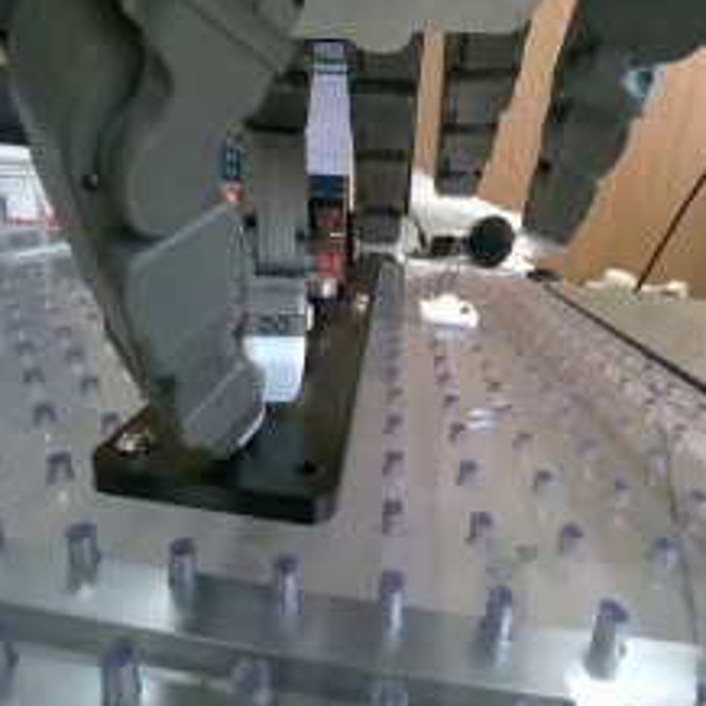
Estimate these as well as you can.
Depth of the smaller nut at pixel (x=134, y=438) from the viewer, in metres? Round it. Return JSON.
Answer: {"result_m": 0.13}
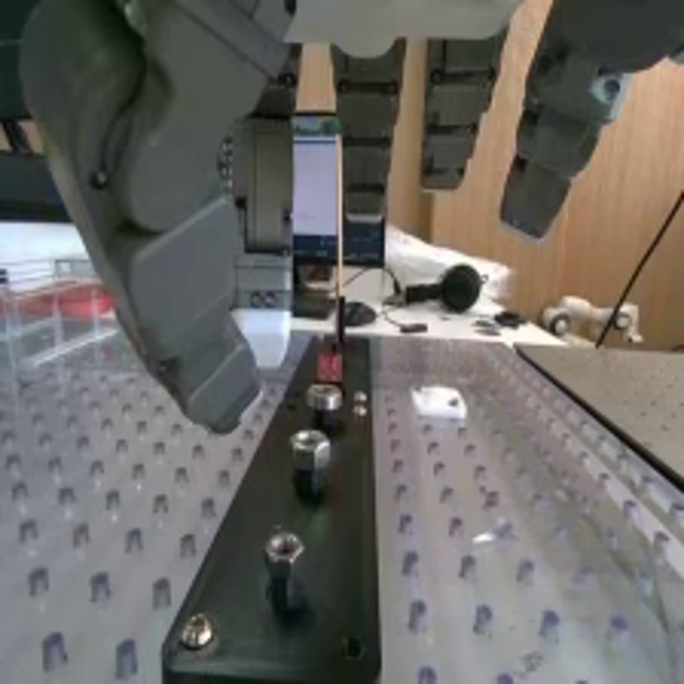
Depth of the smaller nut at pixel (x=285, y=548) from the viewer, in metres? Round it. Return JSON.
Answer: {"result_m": 0.15}
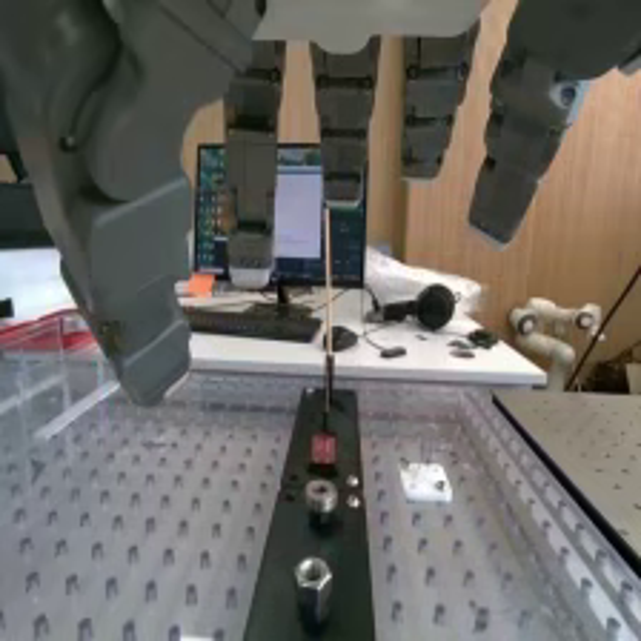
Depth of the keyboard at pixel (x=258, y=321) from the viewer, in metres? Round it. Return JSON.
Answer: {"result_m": 1.09}
